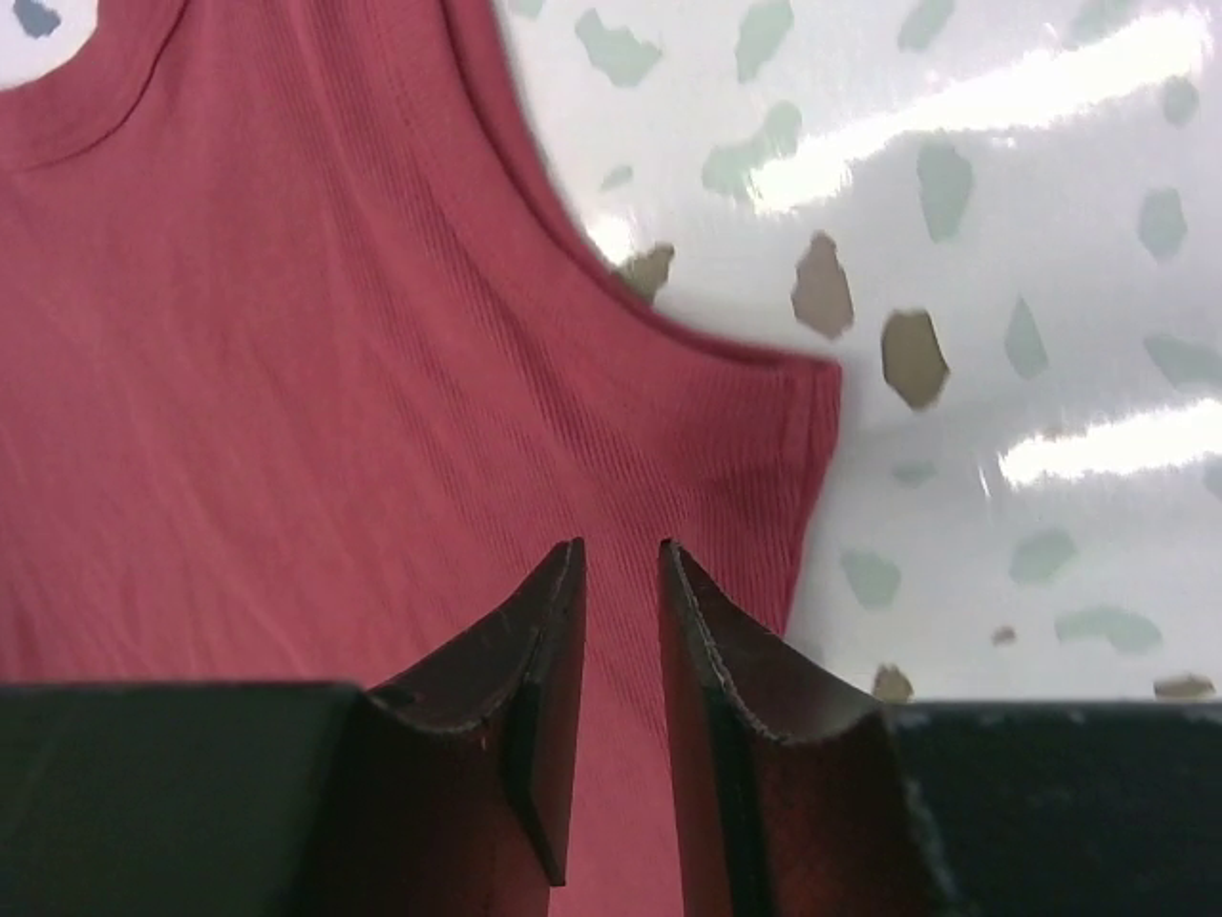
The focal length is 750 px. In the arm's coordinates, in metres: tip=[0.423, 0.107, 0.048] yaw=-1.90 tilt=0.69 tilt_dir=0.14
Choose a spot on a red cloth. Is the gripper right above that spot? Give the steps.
Red cloth: at (325, 367)
Where the gripper would land: (668, 510)
Offset right in the picture ~ -0.096 m
Offset up in the picture ~ 0.030 m
Picture right, in the arm's axes = (cos(yaw), sin(yaw)) = (cos(-1.90), sin(-1.90)) = (-0.323, -0.946)
Picture up, in the arm's axes = (-sin(yaw), cos(yaw)) = (0.946, -0.323)
Move = offset right * picture right + offset up * picture up = -0.096 * (-0.323, -0.946) + 0.030 * (0.946, -0.323) = (0.059, 0.081) m
Target = tip + move = (0.423, 0.107) + (0.059, 0.081) = (0.482, 0.188) m
Length of the move = sqrt(0.059**2 + 0.081**2) = 0.100 m
Lined up (within 0.02 m)? 0.100 >= 0.02, so no
